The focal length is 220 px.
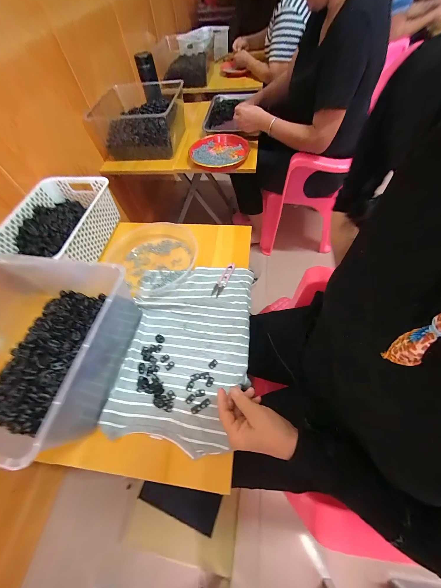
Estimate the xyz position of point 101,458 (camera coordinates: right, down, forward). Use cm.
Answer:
(-20.1, 27.9, 35.3)

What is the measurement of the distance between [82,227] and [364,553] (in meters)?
0.78

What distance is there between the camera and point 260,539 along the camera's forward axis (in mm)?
645

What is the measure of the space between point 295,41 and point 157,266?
1.46 meters

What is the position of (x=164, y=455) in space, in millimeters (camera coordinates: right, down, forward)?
(-94, 274, 353)

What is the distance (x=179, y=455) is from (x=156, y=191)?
1213 millimetres

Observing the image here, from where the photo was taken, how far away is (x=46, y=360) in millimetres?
411

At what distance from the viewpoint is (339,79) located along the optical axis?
0.76m

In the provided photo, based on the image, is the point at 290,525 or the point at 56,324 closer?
the point at 56,324

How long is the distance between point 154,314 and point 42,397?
0.771ft

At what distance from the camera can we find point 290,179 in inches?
33.20

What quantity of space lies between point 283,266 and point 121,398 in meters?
1.05

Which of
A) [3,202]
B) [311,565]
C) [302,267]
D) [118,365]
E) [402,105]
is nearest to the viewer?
[402,105]

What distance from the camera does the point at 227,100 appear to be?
3.418 ft

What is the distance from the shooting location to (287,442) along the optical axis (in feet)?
0.90

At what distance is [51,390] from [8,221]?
0.46 meters

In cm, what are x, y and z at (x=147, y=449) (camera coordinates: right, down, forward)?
(-12.5, 26.8, 35.9)

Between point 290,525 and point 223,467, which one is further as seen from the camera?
point 290,525

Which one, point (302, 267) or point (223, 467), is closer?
point (223, 467)

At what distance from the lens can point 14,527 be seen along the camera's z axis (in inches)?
23.31

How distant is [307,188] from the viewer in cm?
101.6

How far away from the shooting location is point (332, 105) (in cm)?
84.9

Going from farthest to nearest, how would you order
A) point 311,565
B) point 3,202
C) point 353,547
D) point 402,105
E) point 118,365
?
point 311,565
point 3,202
point 118,365
point 402,105
point 353,547
